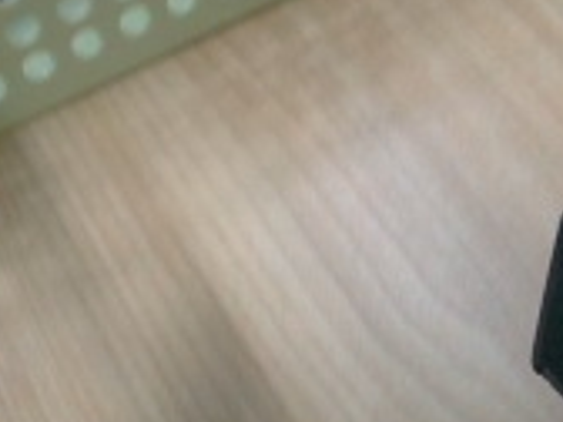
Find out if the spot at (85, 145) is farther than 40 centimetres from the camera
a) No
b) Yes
a
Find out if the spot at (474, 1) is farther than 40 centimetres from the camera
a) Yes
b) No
b
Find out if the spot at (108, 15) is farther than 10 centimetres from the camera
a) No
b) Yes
b
